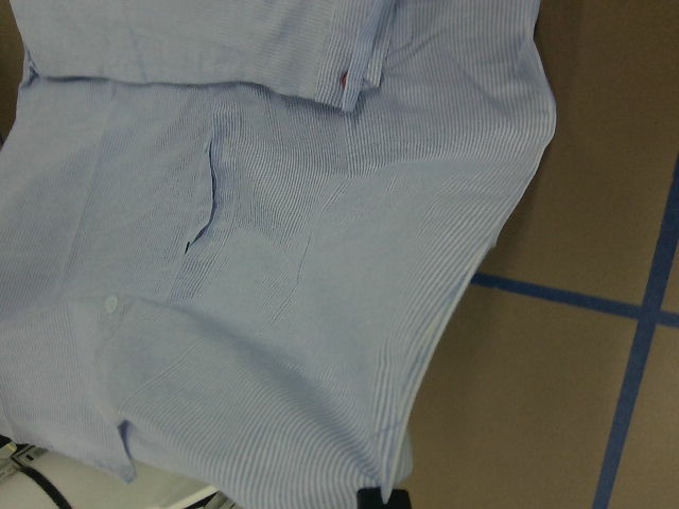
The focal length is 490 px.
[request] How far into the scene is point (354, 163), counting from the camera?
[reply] 0.336 m.
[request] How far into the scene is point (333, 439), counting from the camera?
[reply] 0.196 m.
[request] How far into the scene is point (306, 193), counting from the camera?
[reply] 0.344 m.
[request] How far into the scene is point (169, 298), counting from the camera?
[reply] 0.341 m.
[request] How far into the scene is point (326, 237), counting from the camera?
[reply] 0.316 m.
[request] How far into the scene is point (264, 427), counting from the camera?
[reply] 0.216 m.
